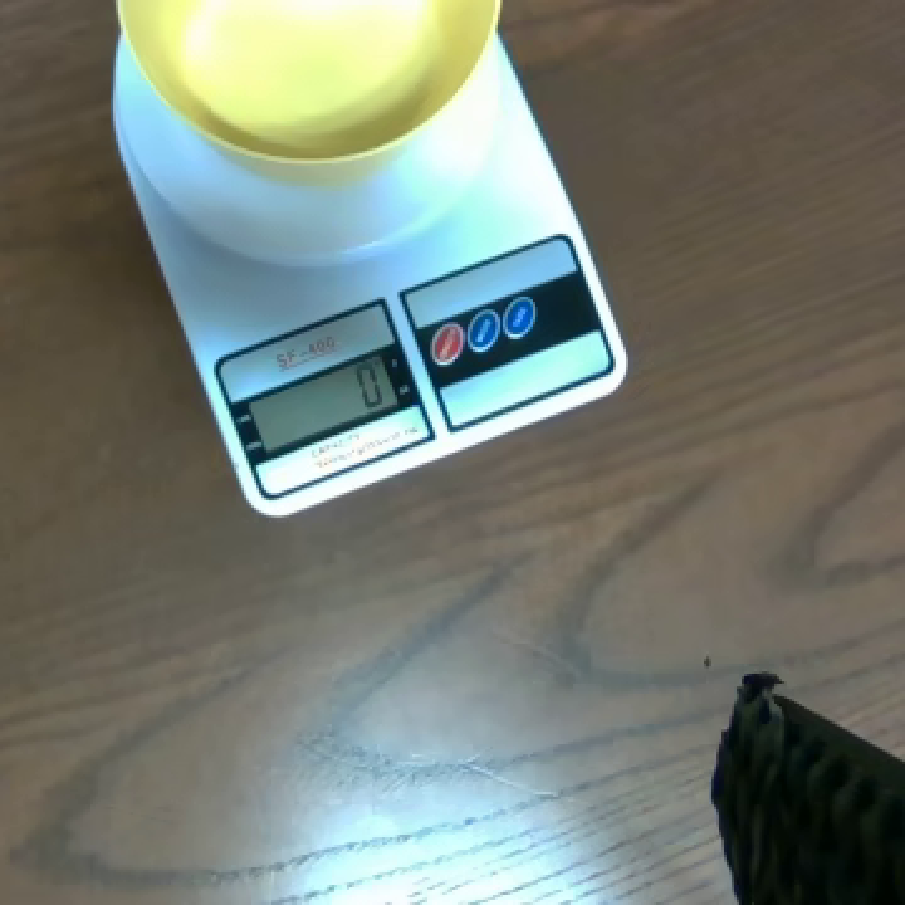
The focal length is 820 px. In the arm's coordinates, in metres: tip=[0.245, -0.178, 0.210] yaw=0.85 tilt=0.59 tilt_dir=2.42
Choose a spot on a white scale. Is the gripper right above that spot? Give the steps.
White scale: at (400, 325)
Where the gripper would land: (333, 619)
Offset right in the picture ≈ 0.023 m
Offset up in the picture ≈ 0.108 m
Picture right, in the arm's axes = (cos(yaw), sin(yaw)) = (cos(0.85), sin(0.85)) = (0.660, 0.751)
Picture up, in the arm's axes = (-sin(yaw), cos(yaw)) = (-0.751, 0.660)
Move = offset right × picture right + offset up × picture up = 0.023 × (0.660, 0.751) + 0.108 × (-0.751, 0.660) = (-0.066, 0.089) m
New position = tip + move = (0.245, -0.178) + (-0.066, 0.089) = (0.179, -0.089) m
Length of the move = √((-0.066)² + 0.089²) = 0.111 m
Lined up (within 0.02 m)? 0.111 ≥ 0.02, so no
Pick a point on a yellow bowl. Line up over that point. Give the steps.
Yellow bowl: at (307, 79)
Where the gripper would land: (333, 619)
Offset right in the picture ≈ -0.012 m
Offset up in the picture ≈ 0.192 m
Picture right, in the arm's axes = (cos(yaw), sin(yaw)) = (cos(0.85), sin(0.85)) = (0.660, 0.751)
Picture up, in the arm's axes = (-sin(yaw), cos(yaw)) = (-0.751, 0.660)
Move = offset right × picture right + offset up × picture up = -0.012 × (0.660, 0.751) + 0.192 × (-0.751, 0.660) = (-0.152, 0.118) m
New position = tip + move = (0.245, -0.178) + (-0.152, 0.118) = (0.093, -0.060) m
Length of the move = √((-0.152)² + 0.118²) = 0.192 m
Lined up to begin with (within 0.02 m)? 0.192 ≥ 0.02, so no
